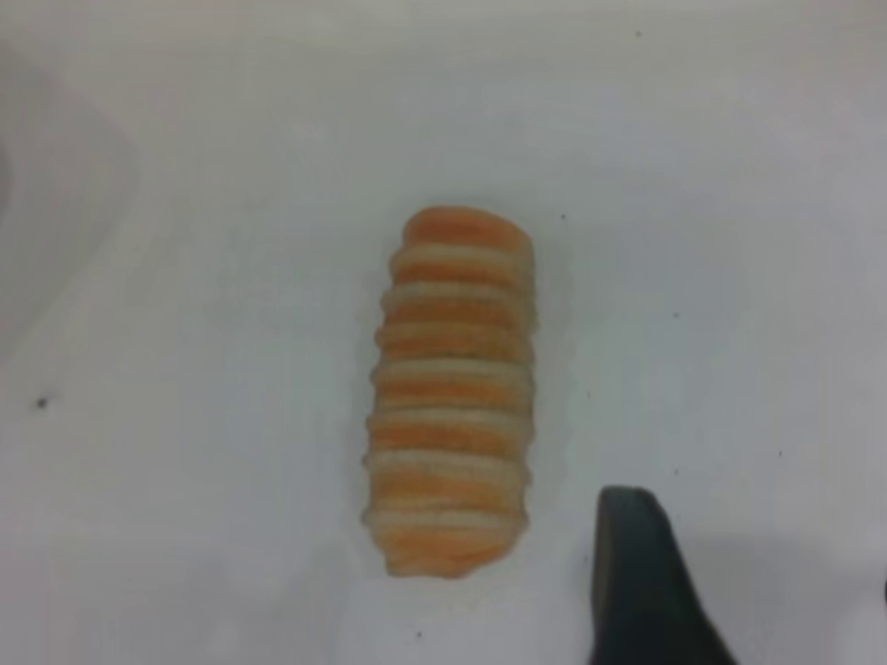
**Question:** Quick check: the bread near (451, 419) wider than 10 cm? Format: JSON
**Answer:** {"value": false}

